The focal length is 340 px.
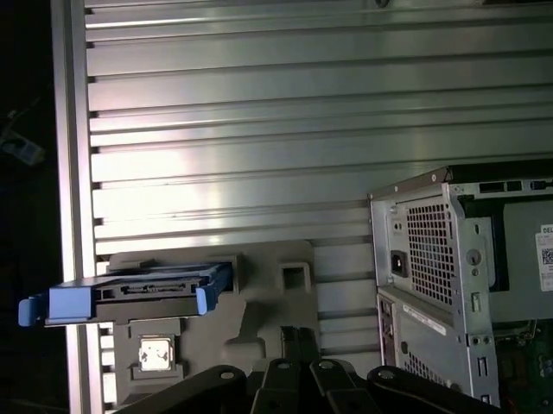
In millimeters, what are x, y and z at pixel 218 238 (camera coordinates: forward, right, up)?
(373, -64, -29)

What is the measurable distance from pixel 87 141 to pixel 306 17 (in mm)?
281

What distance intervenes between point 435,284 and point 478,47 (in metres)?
0.29

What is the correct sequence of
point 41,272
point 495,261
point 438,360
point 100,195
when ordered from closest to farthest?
point 495,261 → point 438,360 → point 100,195 → point 41,272

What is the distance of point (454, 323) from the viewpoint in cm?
21.1

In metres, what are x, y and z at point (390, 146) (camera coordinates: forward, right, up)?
(0.381, 0.127, 0.073)

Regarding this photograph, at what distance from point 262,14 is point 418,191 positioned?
0.27 m

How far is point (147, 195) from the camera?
373 millimetres

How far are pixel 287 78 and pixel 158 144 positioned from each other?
0.527 feet

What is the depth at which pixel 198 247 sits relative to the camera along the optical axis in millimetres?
368

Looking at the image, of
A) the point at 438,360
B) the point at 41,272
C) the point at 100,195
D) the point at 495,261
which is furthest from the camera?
the point at 41,272

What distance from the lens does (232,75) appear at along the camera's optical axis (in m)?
0.38

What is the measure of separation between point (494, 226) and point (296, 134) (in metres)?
0.23

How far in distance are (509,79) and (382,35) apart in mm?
154

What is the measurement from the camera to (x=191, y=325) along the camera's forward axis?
0.36 metres

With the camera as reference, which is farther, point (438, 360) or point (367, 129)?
point (367, 129)

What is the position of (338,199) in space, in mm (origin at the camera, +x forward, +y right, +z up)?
(377, 68, 13)

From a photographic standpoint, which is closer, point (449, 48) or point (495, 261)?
point (495, 261)

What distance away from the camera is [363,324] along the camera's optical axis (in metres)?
0.37

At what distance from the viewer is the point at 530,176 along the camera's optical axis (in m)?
0.21

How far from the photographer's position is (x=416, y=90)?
0.38m

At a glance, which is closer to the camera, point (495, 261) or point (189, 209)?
point (495, 261)

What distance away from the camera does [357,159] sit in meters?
0.38
